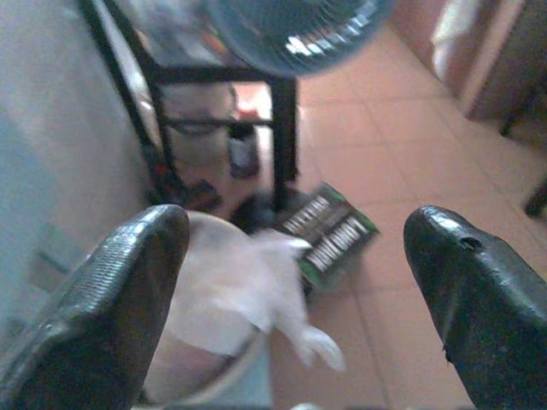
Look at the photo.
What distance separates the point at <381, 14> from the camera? Roughly 0.435 m.
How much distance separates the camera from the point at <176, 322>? Maybe 0.425 m.
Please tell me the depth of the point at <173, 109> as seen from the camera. I'd say 0.908 m.
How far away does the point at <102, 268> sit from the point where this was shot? Around 0.065 m.
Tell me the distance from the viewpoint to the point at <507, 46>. I'd estimate 1.064 m.
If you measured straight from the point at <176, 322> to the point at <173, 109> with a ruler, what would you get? Best guess: 0.639 m.
